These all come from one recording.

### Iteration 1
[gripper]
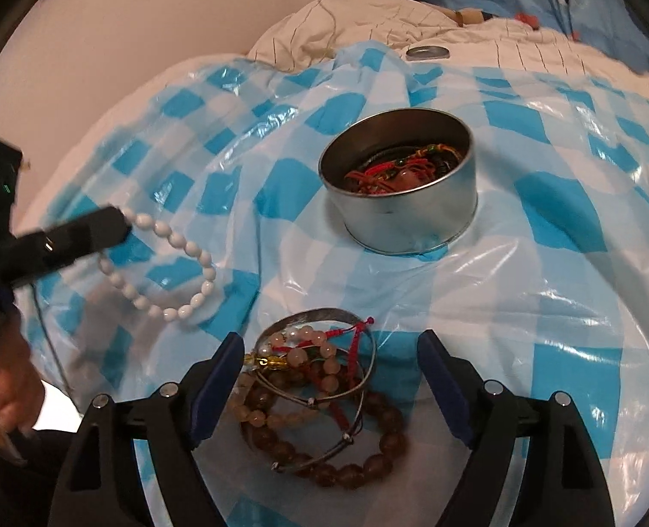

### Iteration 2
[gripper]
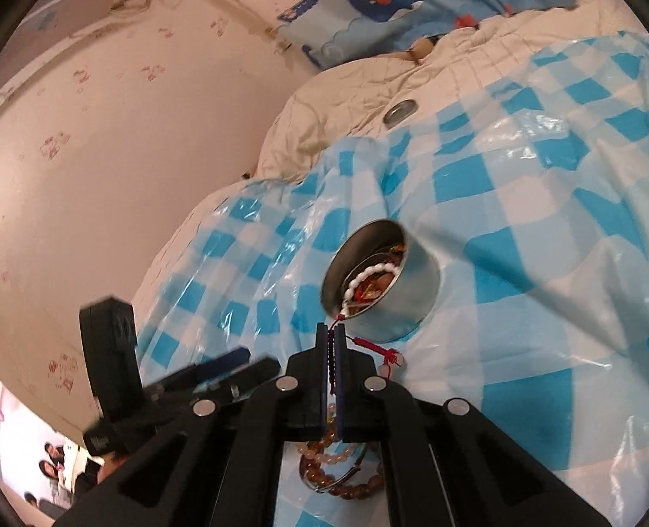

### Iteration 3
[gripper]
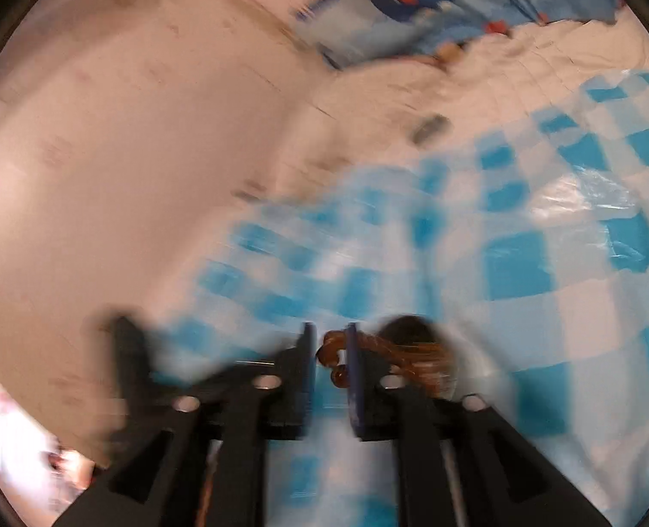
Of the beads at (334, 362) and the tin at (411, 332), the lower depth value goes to the beads.
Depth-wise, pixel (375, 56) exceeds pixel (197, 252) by 18.5 centimeters.
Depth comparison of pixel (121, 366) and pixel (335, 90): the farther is pixel (335, 90).
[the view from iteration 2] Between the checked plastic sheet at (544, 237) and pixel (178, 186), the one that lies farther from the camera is pixel (178, 186).
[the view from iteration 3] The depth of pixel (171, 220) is 71.8 centimeters.
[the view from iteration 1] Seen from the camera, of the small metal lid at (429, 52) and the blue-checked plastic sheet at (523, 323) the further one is the small metal lid.
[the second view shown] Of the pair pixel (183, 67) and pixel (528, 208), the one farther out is pixel (183, 67).
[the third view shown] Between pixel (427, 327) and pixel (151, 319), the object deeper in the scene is pixel (151, 319).
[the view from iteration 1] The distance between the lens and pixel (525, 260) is 10.6 centimeters.
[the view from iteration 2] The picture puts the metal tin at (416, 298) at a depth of 18.6 centimeters.
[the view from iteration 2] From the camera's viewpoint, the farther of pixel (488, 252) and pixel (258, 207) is pixel (258, 207).
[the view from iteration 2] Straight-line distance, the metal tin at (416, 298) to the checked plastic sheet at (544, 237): 10.3 centimeters.
